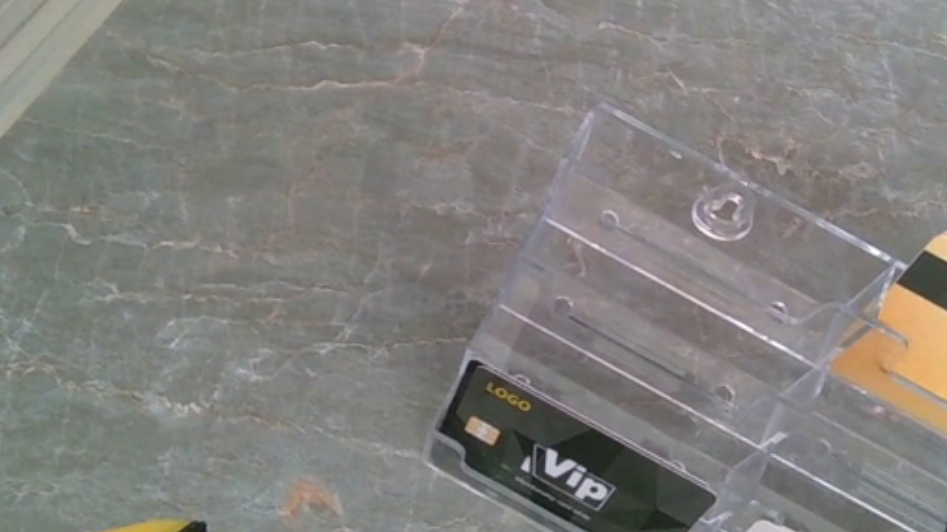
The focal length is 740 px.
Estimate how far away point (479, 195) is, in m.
0.310
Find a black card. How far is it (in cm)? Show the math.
Position in the image: (525, 443)
Edges: (453, 403), (685, 531)
Apparent size = sqrt((685 - 453)^2 + (531 - 403)^2) = 265 px
Real size: about 8.7 cm
Depth = focal length * real size / apparent size = 740 * 8.7 / 265 = 24.3 cm
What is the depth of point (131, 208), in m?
0.281
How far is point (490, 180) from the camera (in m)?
0.313
